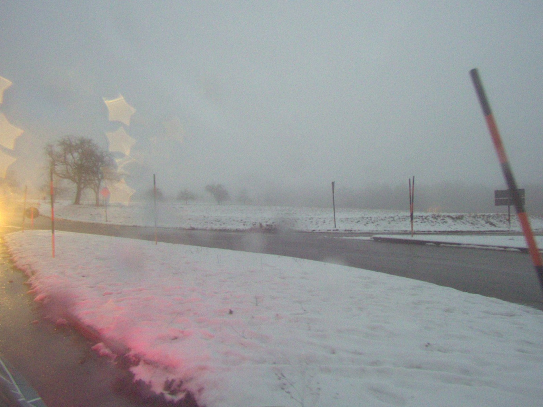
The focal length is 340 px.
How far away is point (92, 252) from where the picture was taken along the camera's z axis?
9.30m

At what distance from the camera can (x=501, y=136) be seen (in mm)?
2189

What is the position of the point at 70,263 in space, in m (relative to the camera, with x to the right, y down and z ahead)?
(-4.59, 1.34, 7.80)

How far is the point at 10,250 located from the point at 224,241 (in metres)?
7.23

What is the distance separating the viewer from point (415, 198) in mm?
12848

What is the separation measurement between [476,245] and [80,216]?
3746 cm

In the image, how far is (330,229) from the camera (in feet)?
64.9

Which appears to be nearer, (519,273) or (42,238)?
(519,273)

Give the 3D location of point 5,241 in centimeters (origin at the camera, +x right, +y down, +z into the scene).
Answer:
(-1113, 157, 1430)

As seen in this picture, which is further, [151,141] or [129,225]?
[129,225]

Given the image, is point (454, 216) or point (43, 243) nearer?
point (43, 243)

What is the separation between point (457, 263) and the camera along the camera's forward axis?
8.03m

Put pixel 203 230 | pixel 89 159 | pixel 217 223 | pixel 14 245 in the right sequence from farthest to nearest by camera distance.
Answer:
pixel 89 159 → pixel 217 223 → pixel 203 230 → pixel 14 245

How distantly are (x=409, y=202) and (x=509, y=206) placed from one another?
68.2ft

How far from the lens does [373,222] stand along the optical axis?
2312cm

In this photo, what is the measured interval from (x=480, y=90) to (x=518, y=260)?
8167 mm

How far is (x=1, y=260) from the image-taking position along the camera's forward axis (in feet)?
31.3

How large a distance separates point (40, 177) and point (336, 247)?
44.8 metres

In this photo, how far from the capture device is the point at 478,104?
86.3 inches

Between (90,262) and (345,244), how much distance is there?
26.3 feet

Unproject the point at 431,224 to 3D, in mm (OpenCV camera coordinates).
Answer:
(11537, 1449, 24199)

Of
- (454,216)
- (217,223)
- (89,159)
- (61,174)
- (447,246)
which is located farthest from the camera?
(89,159)

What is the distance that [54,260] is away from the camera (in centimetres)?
828
